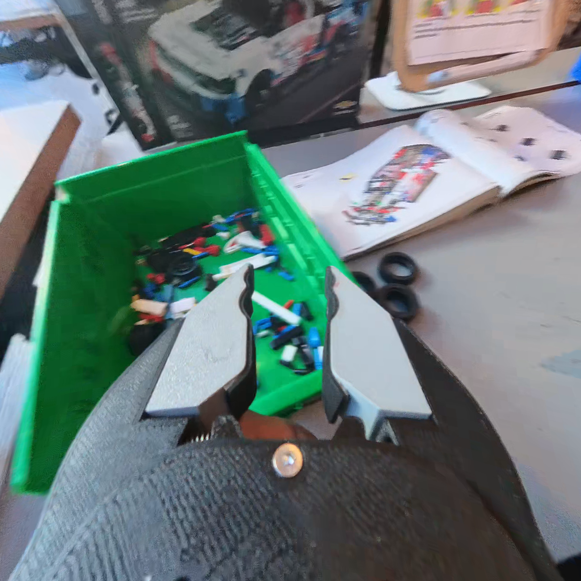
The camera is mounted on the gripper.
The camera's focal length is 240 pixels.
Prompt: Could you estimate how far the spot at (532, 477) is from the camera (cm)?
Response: Roughly 18.8 cm.

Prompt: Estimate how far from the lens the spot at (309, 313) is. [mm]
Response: Roughly 261 mm.

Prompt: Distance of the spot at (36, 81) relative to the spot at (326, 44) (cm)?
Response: Roughly 385.9 cm.

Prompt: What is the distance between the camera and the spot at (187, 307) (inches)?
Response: Roughly 10.8 in.

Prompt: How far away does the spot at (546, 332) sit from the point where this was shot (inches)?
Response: Roughly 9.7 in.

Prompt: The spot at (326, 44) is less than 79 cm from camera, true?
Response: Yep.

